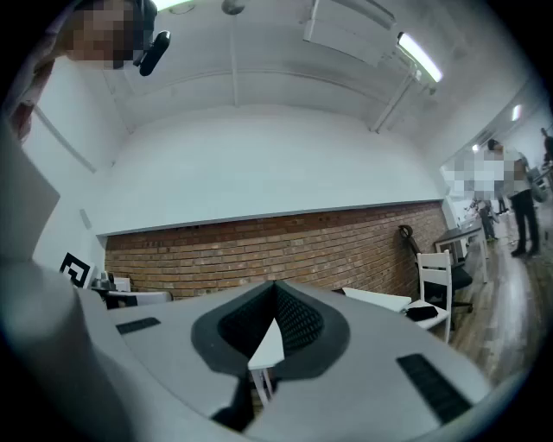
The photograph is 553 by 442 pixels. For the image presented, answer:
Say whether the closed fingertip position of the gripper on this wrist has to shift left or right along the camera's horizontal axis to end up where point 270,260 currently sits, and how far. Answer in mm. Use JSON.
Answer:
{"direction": "left", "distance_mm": 55}

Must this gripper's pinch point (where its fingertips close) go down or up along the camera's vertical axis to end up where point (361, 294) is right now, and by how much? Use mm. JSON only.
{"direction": "down", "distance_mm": 436}

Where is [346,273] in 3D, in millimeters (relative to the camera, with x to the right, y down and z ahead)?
(585, 464, 1002)

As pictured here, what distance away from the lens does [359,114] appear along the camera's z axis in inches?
67.37

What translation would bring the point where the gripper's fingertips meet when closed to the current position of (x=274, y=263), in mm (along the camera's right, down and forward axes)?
(-21, 288, 865)

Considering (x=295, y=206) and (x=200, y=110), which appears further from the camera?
(x=200, y=110)

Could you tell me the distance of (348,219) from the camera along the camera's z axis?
118.5 cm

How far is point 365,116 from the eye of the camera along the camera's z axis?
5.674ft

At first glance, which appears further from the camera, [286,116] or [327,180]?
[286,116]

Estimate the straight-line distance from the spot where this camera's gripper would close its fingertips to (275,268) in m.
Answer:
0.912

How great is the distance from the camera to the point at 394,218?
4.194ft

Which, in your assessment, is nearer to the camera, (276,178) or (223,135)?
(276,178)

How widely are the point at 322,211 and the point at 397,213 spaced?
111.9 cm

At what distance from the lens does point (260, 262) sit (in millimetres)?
961

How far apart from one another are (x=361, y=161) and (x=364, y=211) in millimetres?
625

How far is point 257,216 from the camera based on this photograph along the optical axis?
38.24 inches

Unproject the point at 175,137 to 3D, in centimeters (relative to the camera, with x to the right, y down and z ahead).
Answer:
(-116.6, -93.5, 111.5)

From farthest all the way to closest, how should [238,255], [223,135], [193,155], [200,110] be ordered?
1. [200,110]
2. [223,135]
3. [193,155]
4. [238,255]

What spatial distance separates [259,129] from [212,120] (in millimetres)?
628

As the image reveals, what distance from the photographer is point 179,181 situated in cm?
95.1

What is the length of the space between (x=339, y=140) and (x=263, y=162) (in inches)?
41.33

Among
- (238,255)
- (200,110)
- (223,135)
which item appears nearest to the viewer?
(238,255)

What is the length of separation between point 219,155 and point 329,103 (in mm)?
1878

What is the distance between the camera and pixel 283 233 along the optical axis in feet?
3.493

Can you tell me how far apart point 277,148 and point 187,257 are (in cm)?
126.8

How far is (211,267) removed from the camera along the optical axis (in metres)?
0.901

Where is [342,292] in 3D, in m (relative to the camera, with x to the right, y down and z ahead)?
(0.384, 0.434, 0.671)
